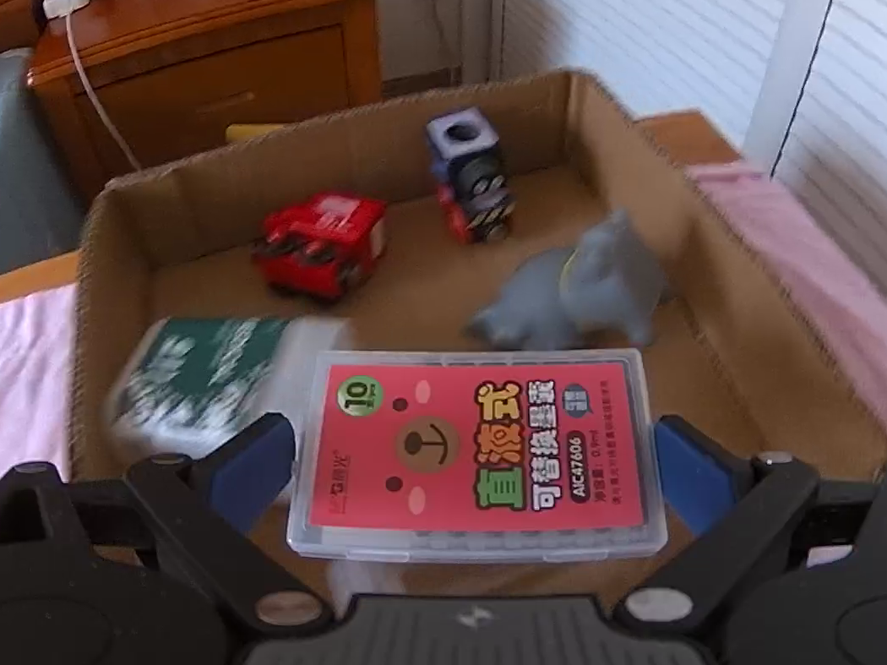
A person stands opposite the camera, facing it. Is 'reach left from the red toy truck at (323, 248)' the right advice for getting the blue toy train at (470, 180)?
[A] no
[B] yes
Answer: B
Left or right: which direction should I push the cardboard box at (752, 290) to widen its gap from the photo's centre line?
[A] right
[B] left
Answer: A
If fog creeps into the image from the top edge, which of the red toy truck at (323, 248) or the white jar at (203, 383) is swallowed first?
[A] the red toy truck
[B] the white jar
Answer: A
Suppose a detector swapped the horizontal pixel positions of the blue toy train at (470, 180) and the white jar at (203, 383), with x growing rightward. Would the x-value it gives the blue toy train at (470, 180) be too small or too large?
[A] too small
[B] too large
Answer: A
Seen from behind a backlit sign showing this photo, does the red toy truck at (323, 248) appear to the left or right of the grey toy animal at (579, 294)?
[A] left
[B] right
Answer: B
